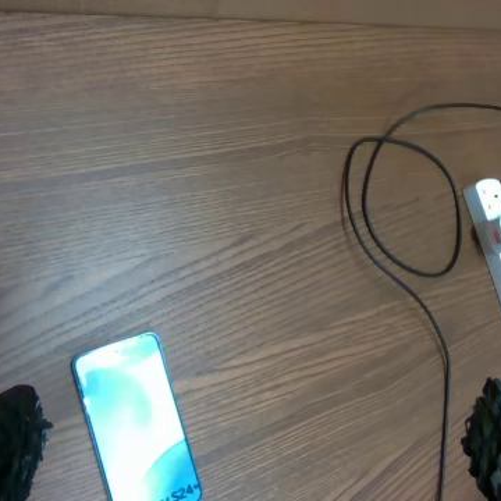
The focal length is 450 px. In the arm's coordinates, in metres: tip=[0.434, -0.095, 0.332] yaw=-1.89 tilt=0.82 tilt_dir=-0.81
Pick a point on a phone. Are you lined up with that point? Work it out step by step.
Phone: pixel (141, 444)
Going straight down, the gripper lands at: (84, 373)
Gap right in the picture ~ 0.053 m
Gap up in the picture ~ -0.061 m
Picture right, in the arm's axes = (cos(yaw), sin(yaw)) = (cos(-1.89), sin(-1.89)) = (-0.314, -0.949)
Picture up, in the arm's axes = (-sin(yaw), cos(yaw)) = (0.949, -0.314)
Move = gap right * picture right + gap up * picture up = 0.053 * (-0.314, -0.949) + (-0.061) * (0.949, -0.314) = (-0.075, -0.031) m
Target = tip + move = (0.434, -0.095) + (-0.075, -0.031) = (0.359, -0.126) m
Length of the move = sqrt((-0.075)**2 + (-0.031)**2) = 0.081 m
Lined up (within 0.02 m)? 0.081 >= 0.02, so no
